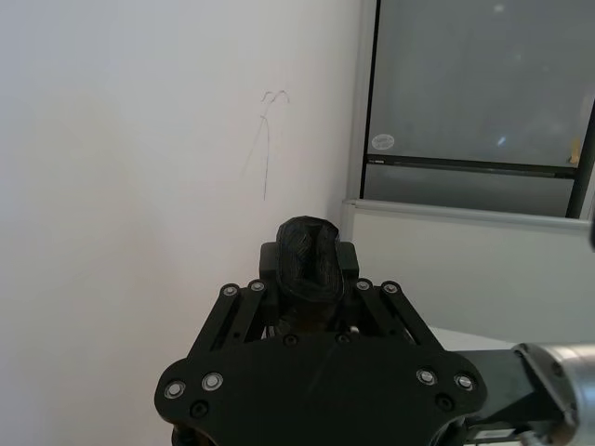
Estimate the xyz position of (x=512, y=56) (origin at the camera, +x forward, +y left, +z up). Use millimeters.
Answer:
(1292, -771, 600)

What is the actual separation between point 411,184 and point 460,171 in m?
0.190

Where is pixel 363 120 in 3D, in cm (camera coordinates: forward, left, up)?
(144.5, -26.2, 41.0)

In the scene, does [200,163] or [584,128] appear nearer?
[200,163]

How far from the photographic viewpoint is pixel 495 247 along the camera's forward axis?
105.1cm

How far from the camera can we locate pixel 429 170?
1451 millimetres

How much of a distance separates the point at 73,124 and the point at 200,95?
170 mm

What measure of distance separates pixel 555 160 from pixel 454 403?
1.560 m

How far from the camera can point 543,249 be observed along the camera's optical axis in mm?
1018

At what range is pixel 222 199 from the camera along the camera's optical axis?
443 millimetres

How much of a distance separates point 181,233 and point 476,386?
12.28 inches

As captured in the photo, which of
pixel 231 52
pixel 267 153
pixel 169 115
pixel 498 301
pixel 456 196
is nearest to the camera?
pixel 169 115

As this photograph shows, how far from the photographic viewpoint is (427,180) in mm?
1461

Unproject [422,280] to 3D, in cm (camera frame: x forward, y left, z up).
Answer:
(112.4, -38.7, -17.3)

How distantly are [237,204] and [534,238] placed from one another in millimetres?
919

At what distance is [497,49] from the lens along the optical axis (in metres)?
1.300

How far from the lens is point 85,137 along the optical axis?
237 millimetres

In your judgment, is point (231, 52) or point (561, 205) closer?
point (231, 52)

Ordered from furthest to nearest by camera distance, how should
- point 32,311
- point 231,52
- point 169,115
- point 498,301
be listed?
point 498,301 → point 231,52 → point 169,115 → point 32,311

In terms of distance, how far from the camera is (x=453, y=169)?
1424 millimetres

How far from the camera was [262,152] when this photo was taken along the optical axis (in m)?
0.559

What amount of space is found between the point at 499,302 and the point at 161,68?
1110mm

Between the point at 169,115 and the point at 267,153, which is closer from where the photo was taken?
the point at 169,115
